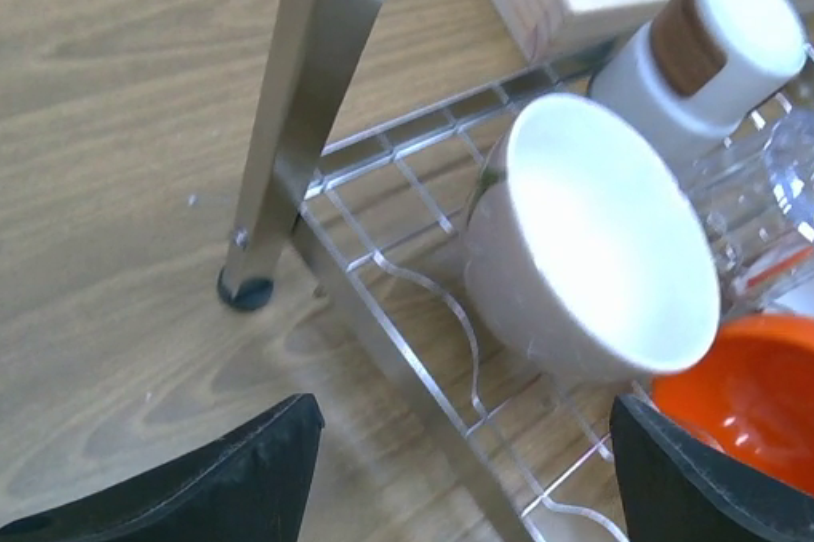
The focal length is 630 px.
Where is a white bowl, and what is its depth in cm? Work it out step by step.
Pixel: (590, 275)
Edges: (483, 170), (710, 344)
Size in the image = √((710 − 483)² + (344 − 170)²) = 286 px
Actual size ≈ 10.9 cm
Depth = focal length × actual size / size in the image = 630 × 10.9 / 286 = 24.0 cm
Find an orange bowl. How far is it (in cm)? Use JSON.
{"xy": [797, 398], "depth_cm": 28.7}
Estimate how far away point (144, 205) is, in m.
0.28
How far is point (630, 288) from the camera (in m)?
0.26
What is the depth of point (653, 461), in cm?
11.4
